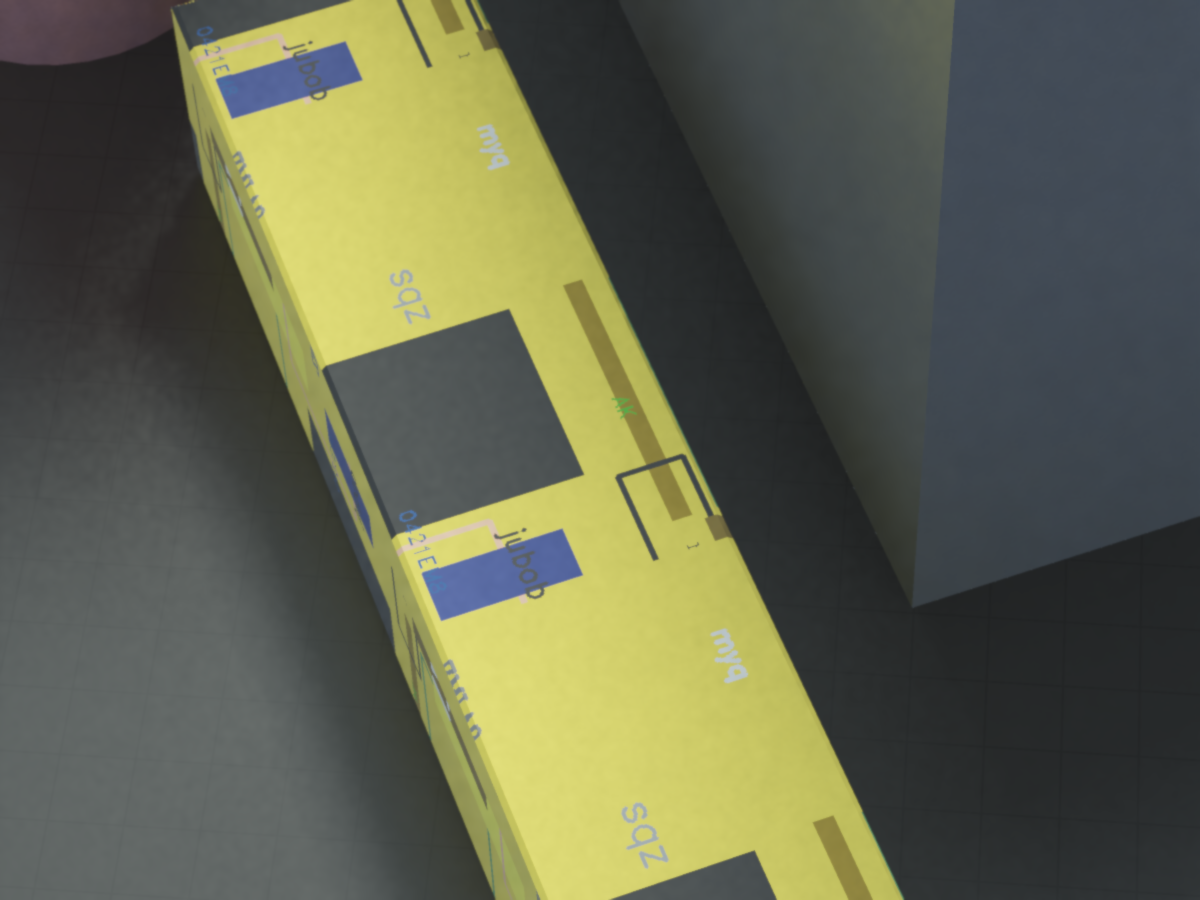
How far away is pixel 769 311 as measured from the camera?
0.623 meters

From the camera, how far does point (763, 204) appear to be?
0.606 meters

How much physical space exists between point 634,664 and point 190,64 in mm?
129

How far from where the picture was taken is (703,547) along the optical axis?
55.1 centimetres

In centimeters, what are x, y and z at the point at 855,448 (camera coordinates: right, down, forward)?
(3.8, 0.0, 59.6)

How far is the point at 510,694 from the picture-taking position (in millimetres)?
538

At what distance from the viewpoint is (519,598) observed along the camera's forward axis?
54.7cm

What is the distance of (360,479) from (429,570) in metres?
0.023

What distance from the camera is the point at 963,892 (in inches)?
22.20

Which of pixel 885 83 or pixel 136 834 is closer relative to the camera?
pixel 885 83

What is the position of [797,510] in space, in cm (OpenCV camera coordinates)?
(2.9, 0.9, 60.2)

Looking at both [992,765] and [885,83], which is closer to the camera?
[885,83]

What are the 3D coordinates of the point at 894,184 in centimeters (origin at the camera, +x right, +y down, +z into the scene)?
(3.9, -3.5, 53.2)

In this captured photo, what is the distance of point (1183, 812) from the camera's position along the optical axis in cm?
57.0

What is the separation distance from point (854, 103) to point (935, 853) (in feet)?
0.353

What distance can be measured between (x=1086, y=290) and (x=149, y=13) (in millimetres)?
184

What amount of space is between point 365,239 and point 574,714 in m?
0.086

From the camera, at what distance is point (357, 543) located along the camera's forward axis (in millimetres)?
592

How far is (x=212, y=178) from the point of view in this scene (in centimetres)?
62.7

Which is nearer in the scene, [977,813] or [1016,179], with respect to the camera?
[1016,179]
